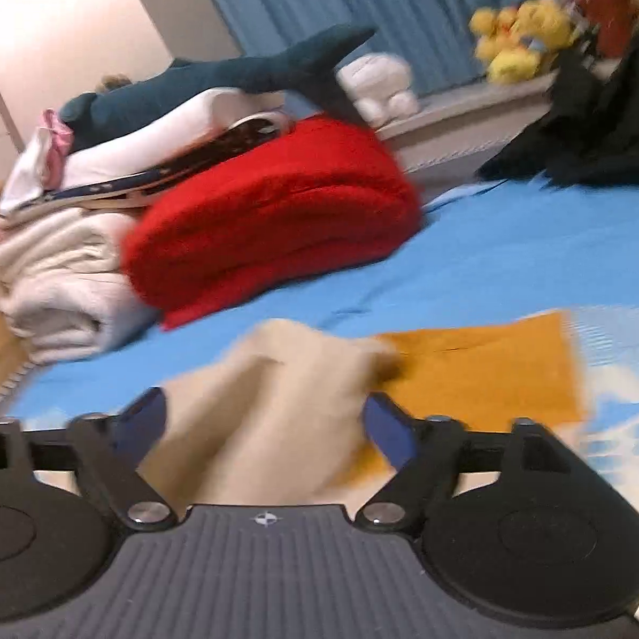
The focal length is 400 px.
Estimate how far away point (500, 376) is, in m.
0.281
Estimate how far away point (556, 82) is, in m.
0.623
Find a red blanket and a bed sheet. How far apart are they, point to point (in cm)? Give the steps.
Red blanket: at (320, 198), depth ~ 60.5 cm
Bed sheet: at (510, 251), depth ~ 46.9 cm
Gap in the image plane ~ 26.5 cm
Depth gap = 60.5 - 46.9 = 13.6 cm
Straight-line distance = sqrt(gap in the image plane**2 + depth gap**2) = sqrt(26.5**2 + 13.6**2) = 29.8 cm
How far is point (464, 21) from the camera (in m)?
1.245
